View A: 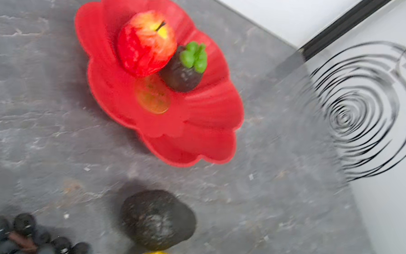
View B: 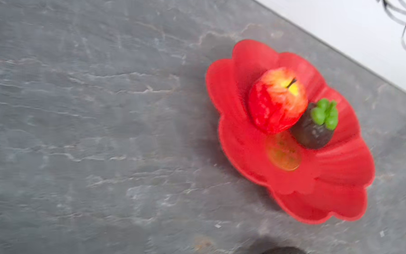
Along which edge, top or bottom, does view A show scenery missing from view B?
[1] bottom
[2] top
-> [1] bottom
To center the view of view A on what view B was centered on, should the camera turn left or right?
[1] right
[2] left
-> [2] left
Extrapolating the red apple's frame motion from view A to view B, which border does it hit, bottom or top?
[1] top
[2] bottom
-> [2] bottom
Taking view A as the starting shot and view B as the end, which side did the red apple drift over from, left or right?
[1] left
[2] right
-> [1] left
